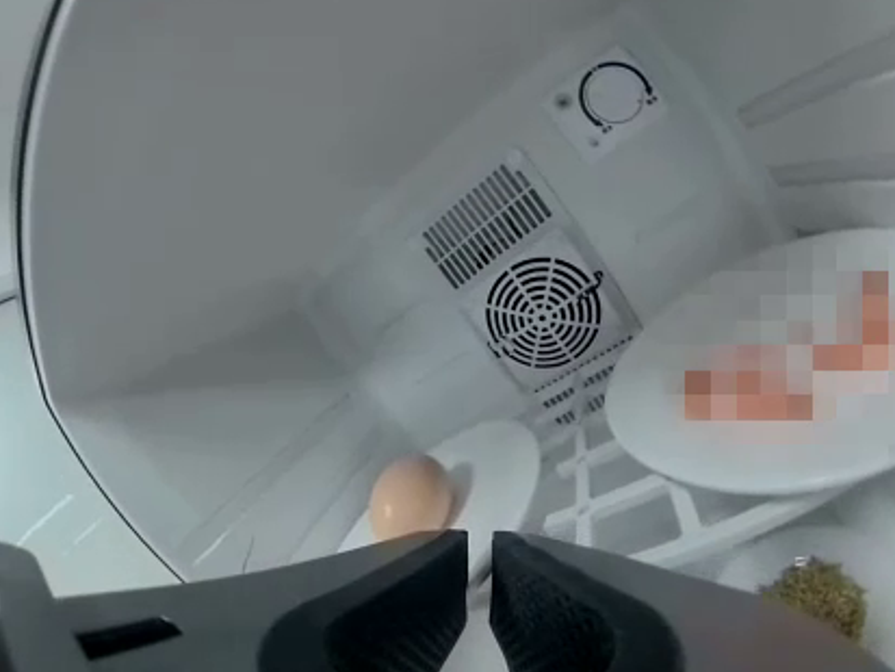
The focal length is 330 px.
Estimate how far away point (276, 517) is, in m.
0.180
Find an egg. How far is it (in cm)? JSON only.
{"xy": [410, 497], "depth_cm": 15.1}
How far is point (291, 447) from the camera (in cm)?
21.3
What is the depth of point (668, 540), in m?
0.083
